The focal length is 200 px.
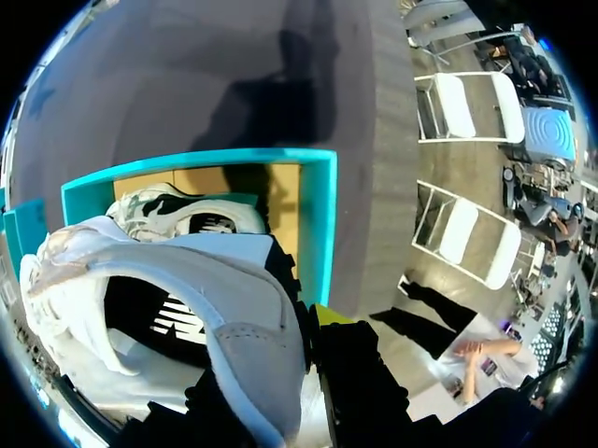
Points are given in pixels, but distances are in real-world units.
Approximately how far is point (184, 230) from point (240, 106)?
20.7 centimetres

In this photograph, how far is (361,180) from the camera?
13.01 inches

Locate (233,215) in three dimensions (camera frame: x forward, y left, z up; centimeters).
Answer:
(22.1, 7.5, 1.6)

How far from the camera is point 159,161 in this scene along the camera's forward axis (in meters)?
0.14

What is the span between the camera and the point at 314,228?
237 mm

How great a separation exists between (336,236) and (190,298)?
0.31 metres

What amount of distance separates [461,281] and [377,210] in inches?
92.00

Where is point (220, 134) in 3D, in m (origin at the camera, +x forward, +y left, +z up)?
(0.269, 0.120, 0.147)

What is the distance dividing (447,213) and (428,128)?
28.54 inches

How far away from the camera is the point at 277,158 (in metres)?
0.18

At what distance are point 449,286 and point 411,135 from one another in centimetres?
215.0

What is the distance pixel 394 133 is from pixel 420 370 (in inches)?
140.23

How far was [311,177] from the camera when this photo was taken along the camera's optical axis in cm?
24.2

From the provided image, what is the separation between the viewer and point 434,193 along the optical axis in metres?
1.26

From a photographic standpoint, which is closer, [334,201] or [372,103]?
[334,201]

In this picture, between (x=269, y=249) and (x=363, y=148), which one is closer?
(x=269, y=249)

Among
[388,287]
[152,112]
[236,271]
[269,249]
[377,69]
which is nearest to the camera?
[236,271]

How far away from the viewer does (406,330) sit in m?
0.98

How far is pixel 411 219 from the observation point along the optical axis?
14.76 inches

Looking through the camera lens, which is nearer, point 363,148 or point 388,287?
point 363,148

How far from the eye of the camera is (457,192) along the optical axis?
4.272 feet

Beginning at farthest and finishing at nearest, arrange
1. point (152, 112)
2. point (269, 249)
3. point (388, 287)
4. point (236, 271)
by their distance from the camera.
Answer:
point (388, 287) > point (152, 112) > point (269, 249) > point (236, 271)

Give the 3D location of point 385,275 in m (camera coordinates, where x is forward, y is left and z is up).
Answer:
(0.402, -0.196, -0.105)
